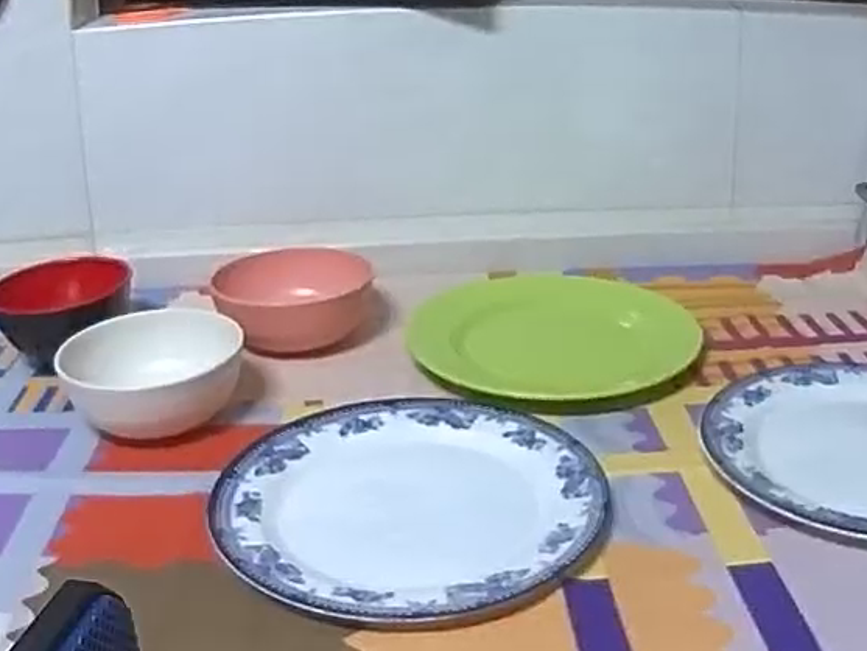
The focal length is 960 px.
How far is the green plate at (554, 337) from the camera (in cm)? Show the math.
Real size ≈ 20.9 cm
Edges: (405, 343), (704, 343)
Size in the image = 704 − 405 = 299 px
Distance = focal length × real size ÷ size in the image = 960 × 20.9 ÷ 299 = 67.1 cm
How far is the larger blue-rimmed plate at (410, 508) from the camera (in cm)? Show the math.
Real size ≈ 21.0 cm
Edges: (207, 513), (612, 513)
Size in the image = 612 − 207 = 405 px
Distance = focal length × real size ÷ size in the image = 960 × 21.0 ÷ 405 = 49.8 cm
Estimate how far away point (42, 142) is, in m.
0.735
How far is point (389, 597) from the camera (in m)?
0.421
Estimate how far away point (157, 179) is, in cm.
76.3
